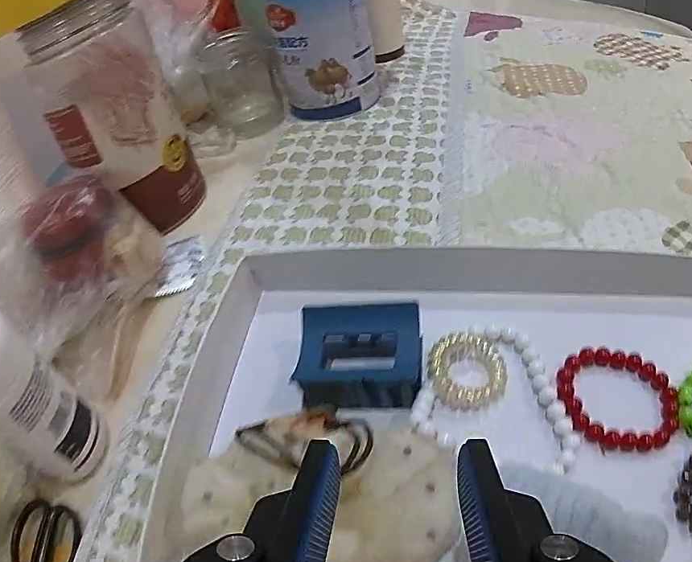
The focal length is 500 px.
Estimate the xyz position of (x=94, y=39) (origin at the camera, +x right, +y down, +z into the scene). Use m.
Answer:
(-0.184, -0.176, 0.293)

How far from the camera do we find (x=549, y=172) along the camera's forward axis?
368 millimetres

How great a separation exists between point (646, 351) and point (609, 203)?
5.53 inches

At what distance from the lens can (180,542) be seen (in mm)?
193

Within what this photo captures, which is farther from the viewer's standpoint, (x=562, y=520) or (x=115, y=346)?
(x=115, y=346)

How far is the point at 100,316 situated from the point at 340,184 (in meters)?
0.212

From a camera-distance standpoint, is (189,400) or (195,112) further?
(195,112)

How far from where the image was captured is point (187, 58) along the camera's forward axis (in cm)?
46.3

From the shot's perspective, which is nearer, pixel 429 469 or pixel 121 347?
pixel 429 469

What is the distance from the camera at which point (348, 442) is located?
205mm

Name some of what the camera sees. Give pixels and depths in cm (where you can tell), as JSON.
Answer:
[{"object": "white bead bracelet", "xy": [540, 395]}, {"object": "gold coil ring", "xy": [467, 367]}, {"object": "white tray", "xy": [500, 272], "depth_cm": 28.1}, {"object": "cream scrunchie", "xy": [393, 512], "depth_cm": 18.6}, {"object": "red bead bracelet", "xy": [616, 401]}, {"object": "blue tin", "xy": [320, 30], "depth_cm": 41.8}]

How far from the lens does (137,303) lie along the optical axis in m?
0.334

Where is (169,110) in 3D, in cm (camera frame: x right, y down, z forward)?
(-14.6, -14.1, 37.2)

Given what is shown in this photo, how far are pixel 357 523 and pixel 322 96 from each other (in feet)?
1.318

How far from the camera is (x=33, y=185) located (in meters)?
0.329

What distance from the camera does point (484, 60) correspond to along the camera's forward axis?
542 millimetres

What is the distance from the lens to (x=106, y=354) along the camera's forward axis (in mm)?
305

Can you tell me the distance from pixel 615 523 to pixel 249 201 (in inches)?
13.94
